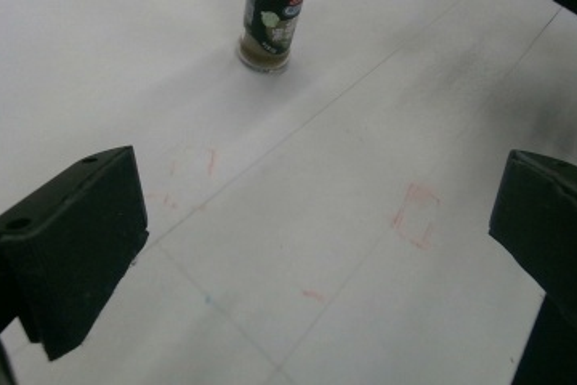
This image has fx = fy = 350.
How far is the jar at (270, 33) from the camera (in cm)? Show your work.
Actual span ≈ 3.4 cm
Edges: (244, 30), (291, 37)
Span in the image = √((291 - 244)² + (37 - 30)²) = 48 px
Depth = focal length × actual span / span in the image = 350 × 3.4 / 48 = 24.8 cm
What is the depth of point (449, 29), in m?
0.364
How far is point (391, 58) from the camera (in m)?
0.315
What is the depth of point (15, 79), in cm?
21.4
